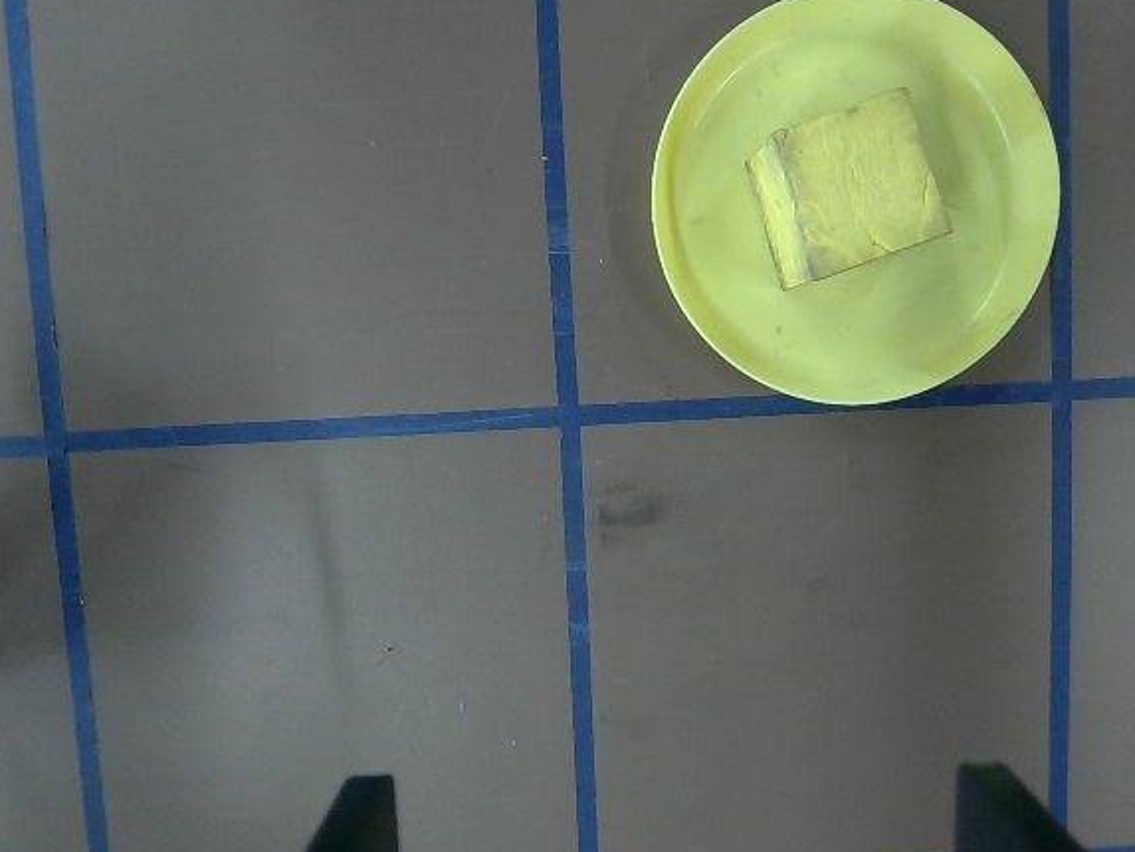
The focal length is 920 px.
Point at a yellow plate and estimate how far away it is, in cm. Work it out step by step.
Location: (880, 331)
Edges: (652, 195), (1058, 195)
Size in the image = 1058 − 652 = 406 px
Real size ≈ 18.6 cm
Depth = focal length × real size / size in the image = 920 × 18.6 / 406 = 42.1 cm
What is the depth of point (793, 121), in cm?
42.4
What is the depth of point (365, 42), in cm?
41.8
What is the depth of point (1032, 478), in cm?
44.6
